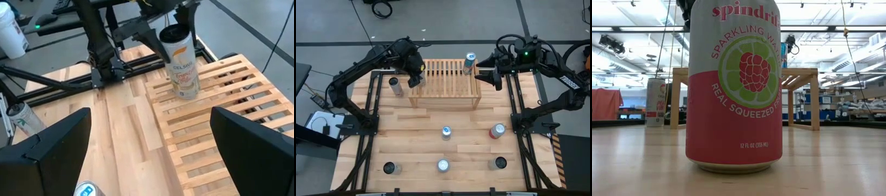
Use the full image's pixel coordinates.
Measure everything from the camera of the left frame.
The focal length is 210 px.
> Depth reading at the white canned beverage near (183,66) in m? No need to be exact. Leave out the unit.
0.40
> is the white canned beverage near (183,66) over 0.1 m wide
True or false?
false
